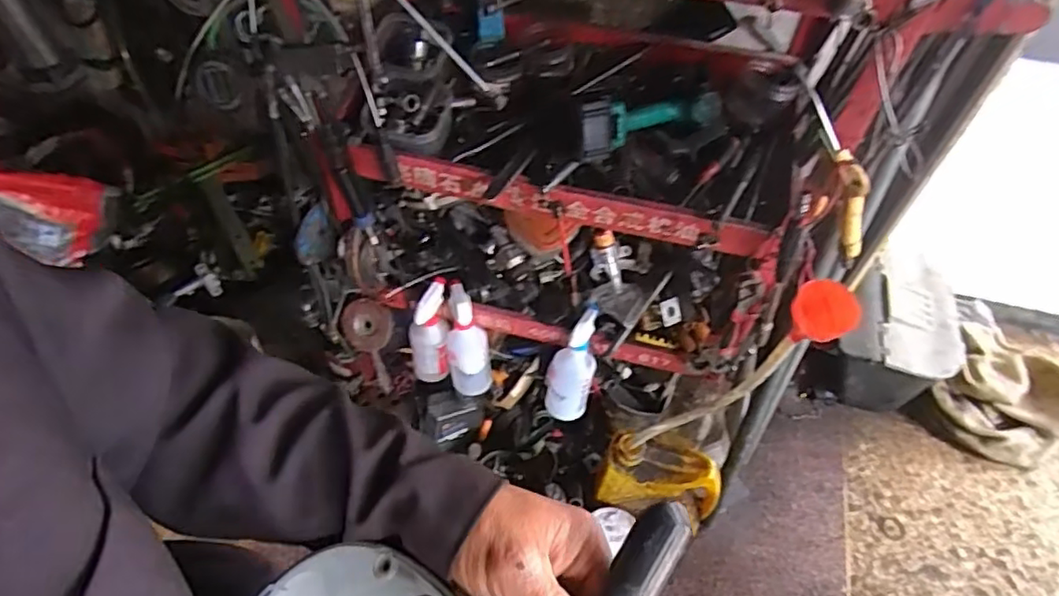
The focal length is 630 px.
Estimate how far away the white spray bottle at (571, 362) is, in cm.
109.9
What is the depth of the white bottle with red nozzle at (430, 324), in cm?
115.7
